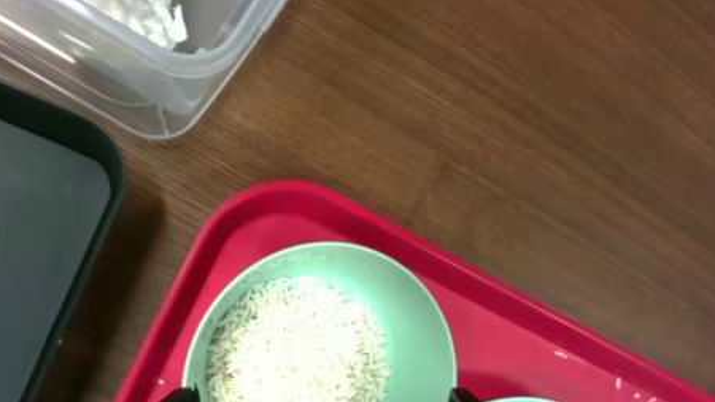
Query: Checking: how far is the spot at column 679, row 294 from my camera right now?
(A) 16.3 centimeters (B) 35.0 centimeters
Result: B
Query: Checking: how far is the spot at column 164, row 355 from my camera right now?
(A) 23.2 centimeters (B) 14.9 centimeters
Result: A
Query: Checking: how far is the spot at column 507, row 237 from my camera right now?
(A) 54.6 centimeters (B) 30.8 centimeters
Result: B
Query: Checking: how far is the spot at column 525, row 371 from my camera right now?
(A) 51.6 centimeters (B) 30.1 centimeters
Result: B
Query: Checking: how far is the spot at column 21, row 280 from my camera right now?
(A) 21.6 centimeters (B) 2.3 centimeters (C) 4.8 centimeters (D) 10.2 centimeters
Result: A
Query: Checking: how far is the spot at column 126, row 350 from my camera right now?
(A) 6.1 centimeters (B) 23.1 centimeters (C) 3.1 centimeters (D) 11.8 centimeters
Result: B
